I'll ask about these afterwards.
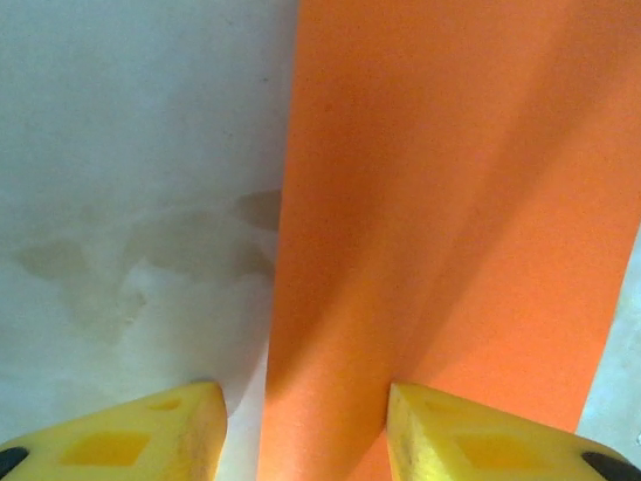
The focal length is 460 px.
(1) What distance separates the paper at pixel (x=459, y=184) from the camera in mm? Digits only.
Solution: 89
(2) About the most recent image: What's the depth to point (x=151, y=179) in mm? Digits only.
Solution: 74
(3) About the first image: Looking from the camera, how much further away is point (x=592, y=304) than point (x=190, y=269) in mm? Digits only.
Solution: 33
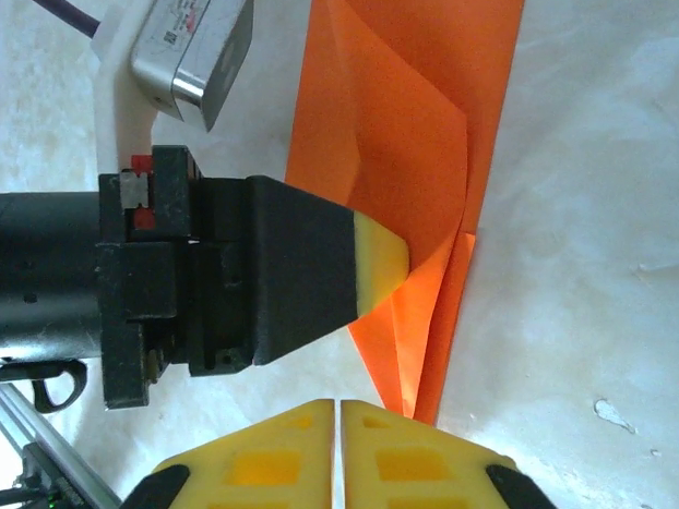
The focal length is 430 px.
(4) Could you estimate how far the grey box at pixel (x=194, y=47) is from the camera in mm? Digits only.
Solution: 124
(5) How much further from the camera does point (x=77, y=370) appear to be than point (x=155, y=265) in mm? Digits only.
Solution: 37
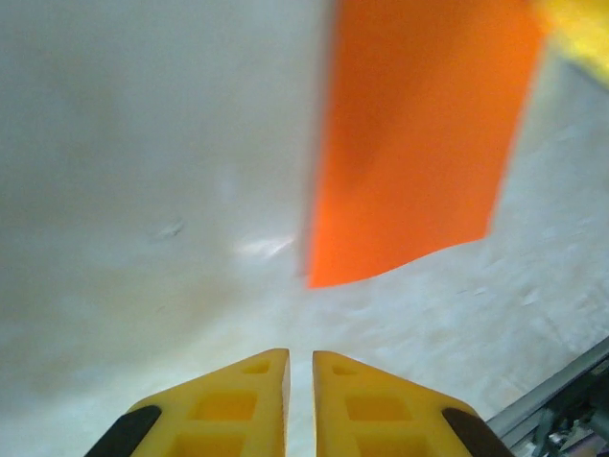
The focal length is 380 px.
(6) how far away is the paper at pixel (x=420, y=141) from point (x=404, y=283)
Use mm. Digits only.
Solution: 54
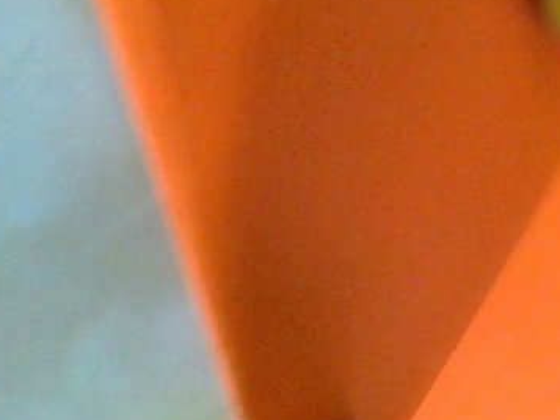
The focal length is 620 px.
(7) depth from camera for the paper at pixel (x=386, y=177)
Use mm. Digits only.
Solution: 80
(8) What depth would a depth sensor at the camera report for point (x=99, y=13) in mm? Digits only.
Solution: 65
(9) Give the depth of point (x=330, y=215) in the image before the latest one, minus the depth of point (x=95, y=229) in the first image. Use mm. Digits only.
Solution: 38
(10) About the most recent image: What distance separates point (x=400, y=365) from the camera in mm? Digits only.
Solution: 89
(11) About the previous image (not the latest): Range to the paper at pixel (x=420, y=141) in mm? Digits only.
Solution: 122
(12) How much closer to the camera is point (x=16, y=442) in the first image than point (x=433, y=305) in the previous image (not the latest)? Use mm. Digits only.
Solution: 100
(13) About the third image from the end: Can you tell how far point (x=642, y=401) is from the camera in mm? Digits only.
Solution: 127
